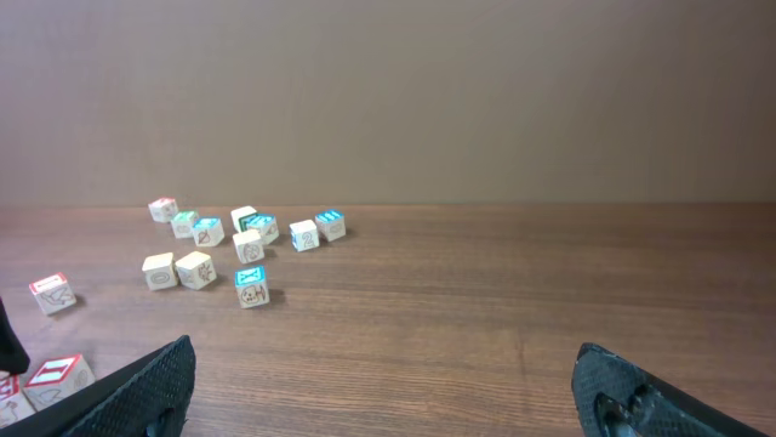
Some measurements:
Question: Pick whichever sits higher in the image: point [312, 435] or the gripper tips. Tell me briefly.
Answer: In the image, the gripper tips appear higher than point [312, 435].

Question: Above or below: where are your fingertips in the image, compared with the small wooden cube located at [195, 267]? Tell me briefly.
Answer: The fingertips appear below the small wooden cube located at [195, 267] in the image.

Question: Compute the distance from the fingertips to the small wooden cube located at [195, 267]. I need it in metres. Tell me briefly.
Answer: 0.413m away.

